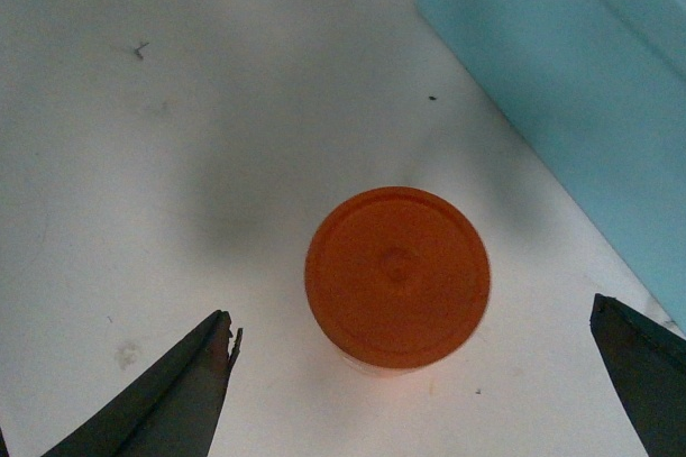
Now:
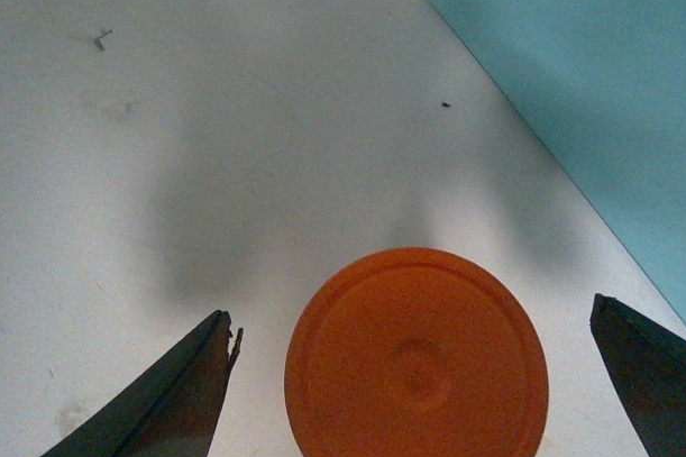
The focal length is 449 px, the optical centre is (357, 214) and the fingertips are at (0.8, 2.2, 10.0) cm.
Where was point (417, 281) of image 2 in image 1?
[400, 209]
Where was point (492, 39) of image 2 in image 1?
[482, 32]
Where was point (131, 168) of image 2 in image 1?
[168, 155]
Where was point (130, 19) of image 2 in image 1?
[163, 33]
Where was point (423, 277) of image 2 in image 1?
[405, 207]
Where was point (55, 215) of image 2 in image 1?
[106, 193]
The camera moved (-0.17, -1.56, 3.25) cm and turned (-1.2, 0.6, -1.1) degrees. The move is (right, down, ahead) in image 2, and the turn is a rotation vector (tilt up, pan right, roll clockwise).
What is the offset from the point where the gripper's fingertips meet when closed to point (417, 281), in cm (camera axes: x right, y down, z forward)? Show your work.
Match in image 1: (400, 209)
Lens distortion: small
Corrected for the turn = (400, 209) rotated by (1.2, -0.6, 1.1) degrees = (395, 200)
Shift in y = 200 - 281 = -81 px
Pixels from centre = 200 - 214 = -14 px
Depth = (focal length * move down - pixels from centre * move ahead) / shift = (449 * (-1.56) - (-14) * 3.25) / (-81) = (-700.44 - (-45.5)) / (-81) = -654.94 / (-81) = 8.1 cm
Right of the camera = (x - centre x) * depth / focal length = (417 - 357) * 8.1 / 449 = 1.1 cm
Down from the camera = (y - centre y) * depth / focal length = (281 - 214) * 8.1 / 449 = 1.2 cm
Offset = (right, down, depth) - fingertips = (1.1, 1.2, 8.1) - (0.8, 2.2, 10.0) = (0.3, -1.0, -1.9) cm
Is that point where the fingertips would close? no
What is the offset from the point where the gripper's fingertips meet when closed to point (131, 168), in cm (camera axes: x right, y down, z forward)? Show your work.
Match in image 1: (168, 155)
Lens distortion: small
Corrected for the turn = (168, 155) rotated by (1.2, -0.6, 1.1) degrees = (163, 141)
Shift in x = 163 - 131 = 32 px
Pixels from centre = 163 - 357 = -194 px
Depth = (focal length * move right - pixels from centre * move ahead) / shift = (449 * (-0.17) - (-194) * 3.25) / 32 = (-76.33 - (-630.5)) / 32 = 554.17 / 32 = 17.3 cm
Right of the camera = (x - centre x) * depth / focal length = (131 - 357) * 17.3 / 449 = -8.7 cm
Down from the camera = (y - centre y) * depth / focal length = (168 - 214) * 17.3 / 449 = -1.8 cm
Offset = (right, down, depth) - fingertips = (-8.7, -1.8, 17.3) - (0.8, 2.2, 10.0) = (-9.5, -4.0, 7.3) cm
Is that point where the fingertips would close? no
